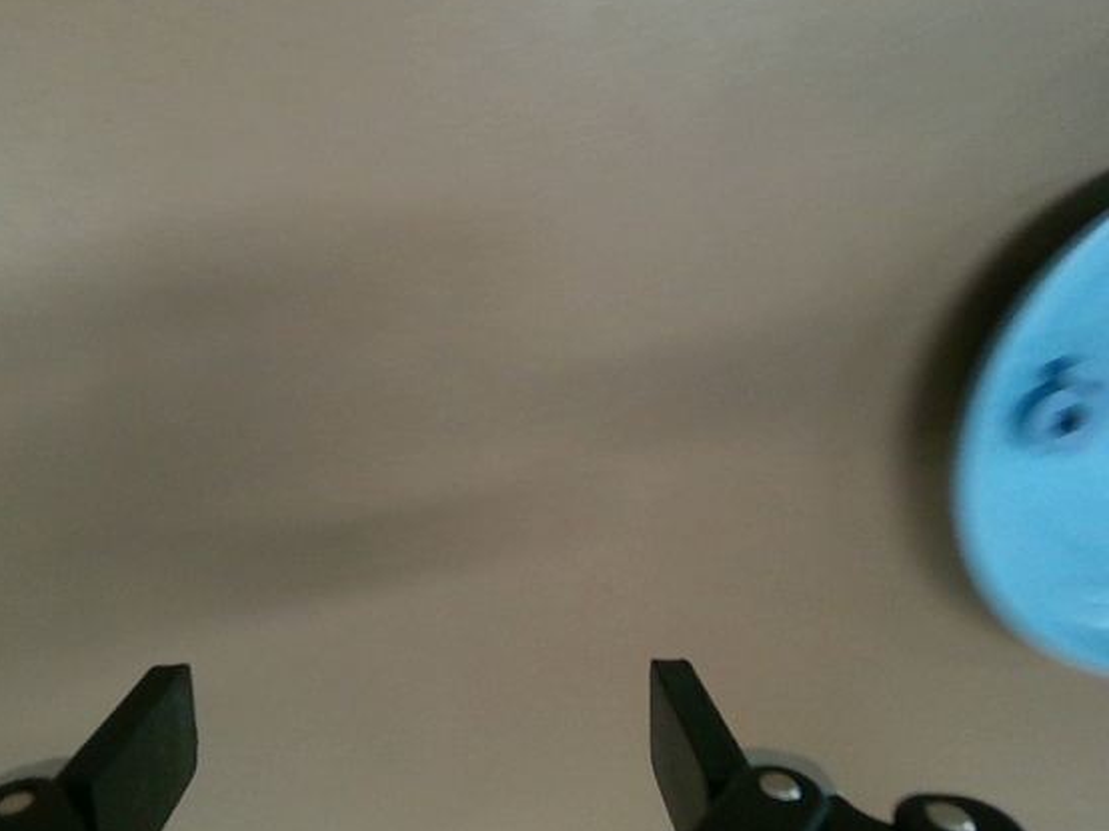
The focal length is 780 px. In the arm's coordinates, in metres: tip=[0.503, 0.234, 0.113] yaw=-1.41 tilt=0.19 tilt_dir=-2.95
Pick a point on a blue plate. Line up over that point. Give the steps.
Blue plate: pixel (1049, 513)
Where the gripper would land: (436, 462)
Gap right in the image ≈ 0.225 m
Gap up in the image ≈ -0.023 m
Image right, in the arm's axes = (cos(yaw), sin(yaw)) = (cos(-1.41), sin(-1.41)) = (0.160, -0.987)
Image up, in the arm's axes = (-sin(yaw), cos(yaw)) = (0.987, 0.160)
Move = gap right · image right + gap up · image up = 0.225 · (0.160, -0.987) + (-0.023) · (0.987, 0.160) = (0.013, -0.226) m
Goal = tip + move = (0.503, 0.234) + (0.013, -0.226) = (0.516, 0.008) m
Distance to move = √(0.013² + (-0.226)²) = 0.226 m
Already lined up (within 0.02 m)? 0.226 ≥ 0.02, so no
